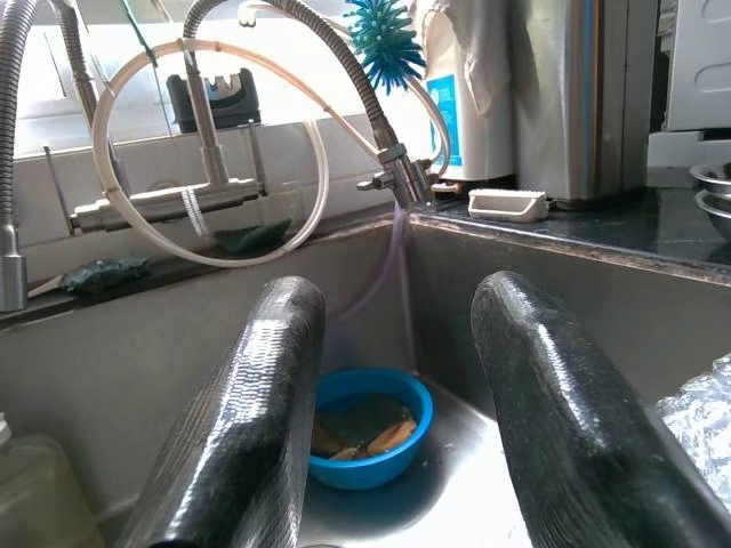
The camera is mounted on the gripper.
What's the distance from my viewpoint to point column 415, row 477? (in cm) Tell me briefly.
The distance from the camera to point column 415, row 477 is 45.0cm.
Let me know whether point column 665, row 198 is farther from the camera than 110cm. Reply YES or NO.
NO.
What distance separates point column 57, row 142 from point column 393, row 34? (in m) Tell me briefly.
From point column 57, row 142 to point column 393, row 34 it is 0.362m.
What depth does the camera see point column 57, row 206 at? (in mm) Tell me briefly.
The z-distance from the camera to point column 57, row 206 is 429mm.
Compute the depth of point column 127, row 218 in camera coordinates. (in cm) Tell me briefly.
Point column 127, row 218 appears at a camera distance of 41.8cm.
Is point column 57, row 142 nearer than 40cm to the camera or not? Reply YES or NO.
NO.
